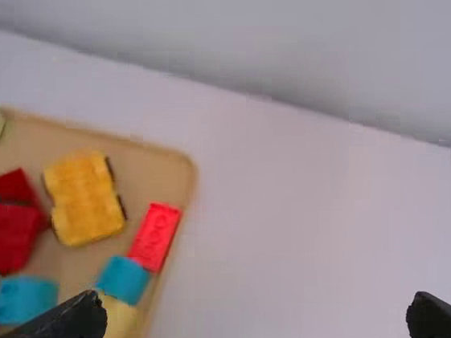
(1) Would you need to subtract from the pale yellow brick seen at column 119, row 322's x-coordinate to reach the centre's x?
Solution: No.
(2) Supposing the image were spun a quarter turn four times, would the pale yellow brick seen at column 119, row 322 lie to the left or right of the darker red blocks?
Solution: Right.
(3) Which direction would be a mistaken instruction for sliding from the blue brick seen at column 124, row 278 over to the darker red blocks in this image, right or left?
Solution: Right.
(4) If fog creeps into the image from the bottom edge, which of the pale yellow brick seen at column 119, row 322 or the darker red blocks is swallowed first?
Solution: The pale yellow brick.
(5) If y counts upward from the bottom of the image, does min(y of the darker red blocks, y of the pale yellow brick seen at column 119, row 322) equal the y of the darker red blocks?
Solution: No.
